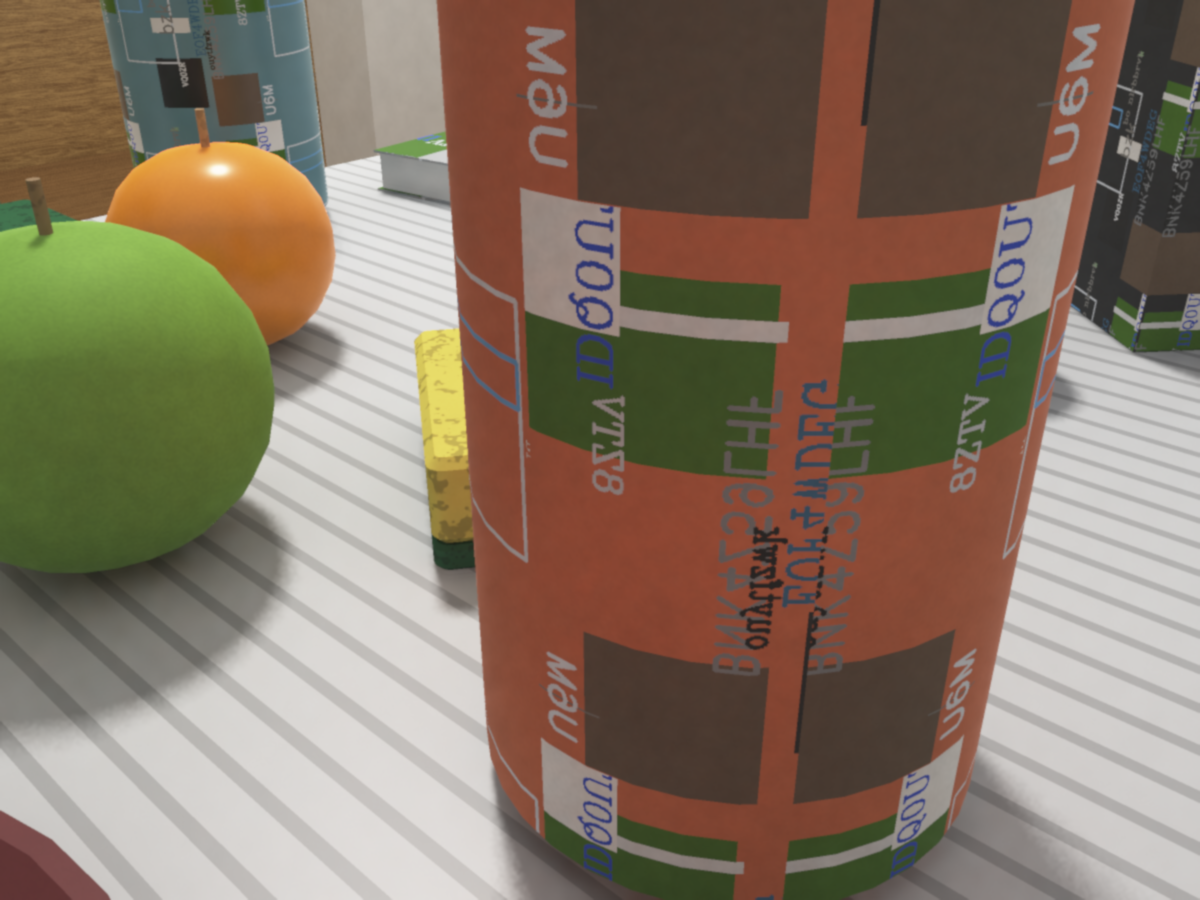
the spot at pixel (110, 407) depth estimate: 18.9 cm
the spot at pixel (531, 784) observed depth: 15.2 cm
measured distance the spot at pixel (289, 259) to the spot at pixel (531, 784): 19.3 cm
sensor-to-spot at pixel (910, 581) distance: 12.3 cm
distance the spot at pixel (17, 702) to the spot at pixel (96, 793): 3.1 cm
